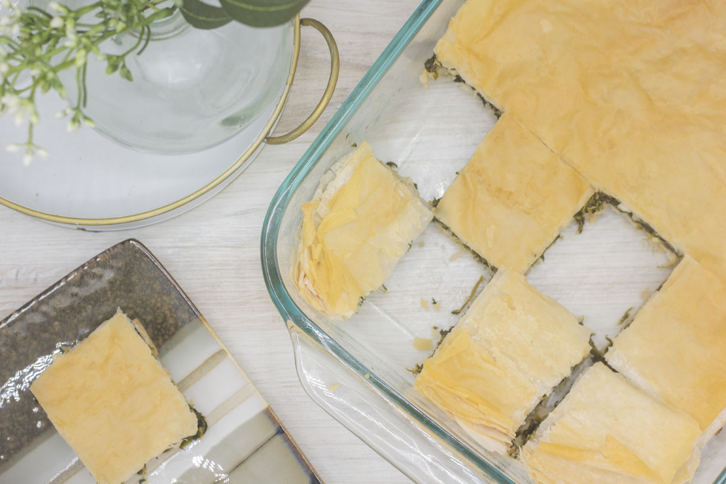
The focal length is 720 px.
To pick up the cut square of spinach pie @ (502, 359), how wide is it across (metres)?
0.062 metres.
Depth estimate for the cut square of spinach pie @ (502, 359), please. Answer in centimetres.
39.8 centimetres.
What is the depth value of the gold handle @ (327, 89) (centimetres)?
36.0 centimetres.
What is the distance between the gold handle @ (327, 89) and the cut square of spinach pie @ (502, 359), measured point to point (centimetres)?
17.4 centimetres.
